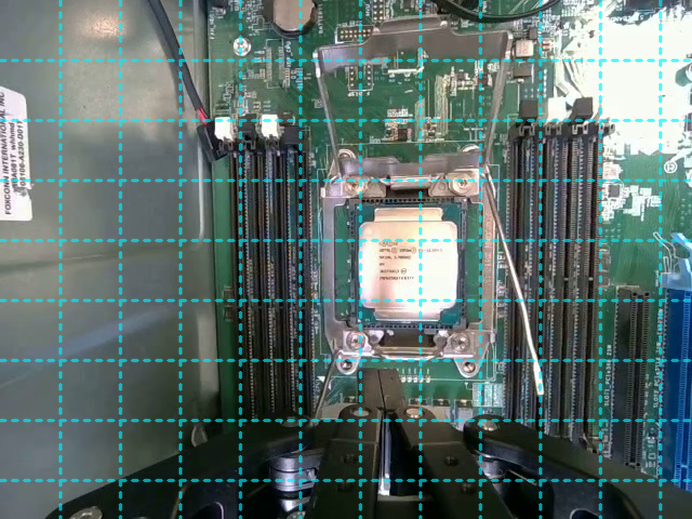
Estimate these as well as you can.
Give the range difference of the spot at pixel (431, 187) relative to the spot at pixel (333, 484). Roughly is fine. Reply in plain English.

With the spot at pixel (333, 484) set to zero depth, the spot at pixel (431, 187) sits at 11 centimetres.

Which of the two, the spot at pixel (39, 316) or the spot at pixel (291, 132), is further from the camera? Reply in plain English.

Of the spot at pixel (39, 316) and the spot at pixel (291, 132), the one farther from the camera is the spot at pixel (291, 132).

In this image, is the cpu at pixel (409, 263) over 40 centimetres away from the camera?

No

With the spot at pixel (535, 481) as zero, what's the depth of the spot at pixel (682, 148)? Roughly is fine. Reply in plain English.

With the spot at pixel (535, 481) set to zero depth, the spot at pixel (682, 148) sits at 8 centimetres.

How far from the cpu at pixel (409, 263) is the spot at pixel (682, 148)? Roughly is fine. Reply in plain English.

The segment joining the spot at pixel (682, 148) and the cpu at pixel (409, 263) has a length of 12 centimetres.

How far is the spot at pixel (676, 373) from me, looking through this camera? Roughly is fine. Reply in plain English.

Judging by eye, the spot at pixel (676, 373) is 18 centimetres from the camera.

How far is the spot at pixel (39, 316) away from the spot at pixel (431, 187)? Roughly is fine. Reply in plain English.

Taking depth into account, the spot at pixel (39, 316) and the spot at pixel (431, 187) are 15 centimetres apart.

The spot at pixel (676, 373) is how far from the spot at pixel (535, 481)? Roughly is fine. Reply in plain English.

The spot at pixel (535, 481) and the spot at pixel (676, 373) are 13 centimetres apart.

